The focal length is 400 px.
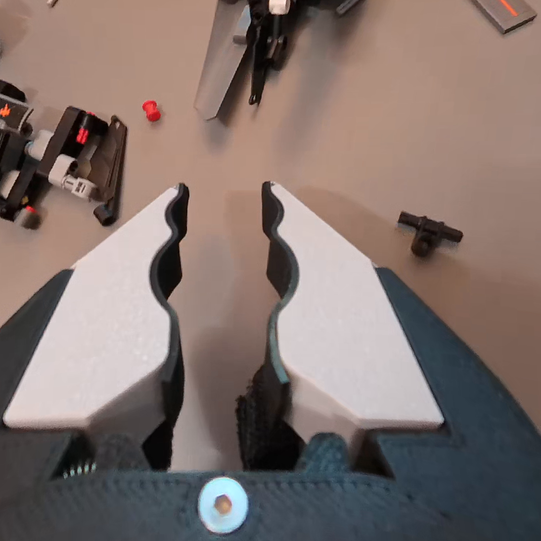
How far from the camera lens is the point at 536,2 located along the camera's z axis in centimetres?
18.8

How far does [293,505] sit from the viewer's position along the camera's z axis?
0.175 feet

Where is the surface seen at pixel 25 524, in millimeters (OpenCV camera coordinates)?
(-30, 30, 48)

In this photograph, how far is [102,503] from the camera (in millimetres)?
51

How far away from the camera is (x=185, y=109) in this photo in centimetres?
18.8

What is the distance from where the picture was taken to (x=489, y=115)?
17.9cm

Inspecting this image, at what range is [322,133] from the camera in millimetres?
182

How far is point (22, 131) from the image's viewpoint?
0.171m

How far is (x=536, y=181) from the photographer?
0.565 ft

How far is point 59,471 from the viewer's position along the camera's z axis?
5.7cm
